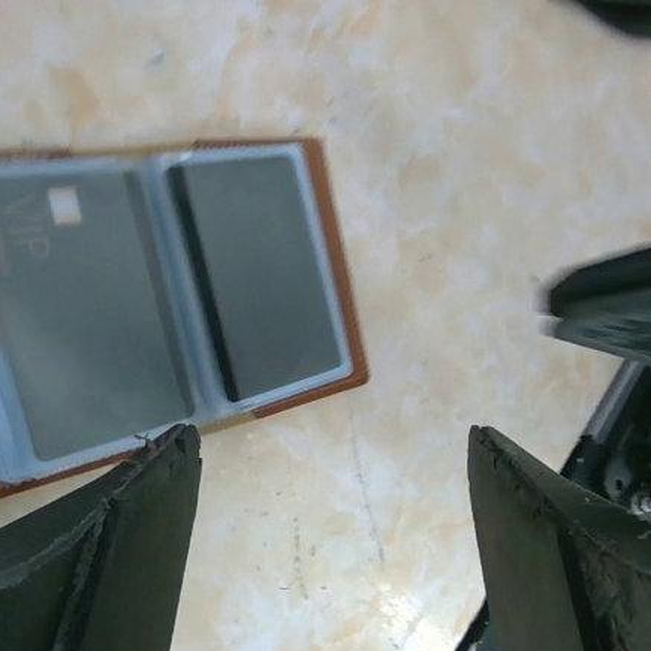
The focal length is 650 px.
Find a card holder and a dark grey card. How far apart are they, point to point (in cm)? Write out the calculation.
Card holder: pixel (147, 265), depth ≈ 21.6 cm
Dark grey card: pixel (77, 298), depth ≈ 20.2 cm
Difference in the image plane ≈ 2.2 cm
Depth difference = 21.6 − 20.2 = 1.4 cm
Straight-line distance = √(difference in the image plane² + depth difference²) = √(2.2² + 1.4²) = 2.6 cm
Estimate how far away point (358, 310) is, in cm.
27.9
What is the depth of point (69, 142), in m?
0.22
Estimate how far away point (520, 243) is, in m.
0.34
